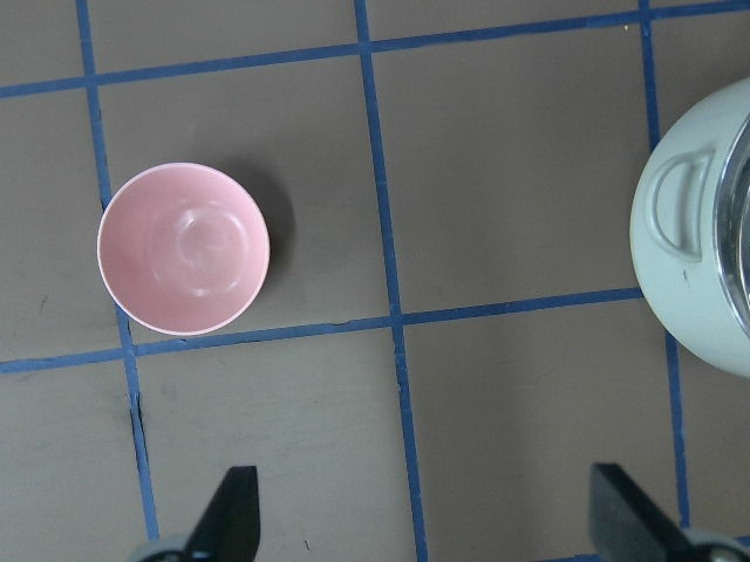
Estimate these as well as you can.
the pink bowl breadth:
13.3 centimeters.
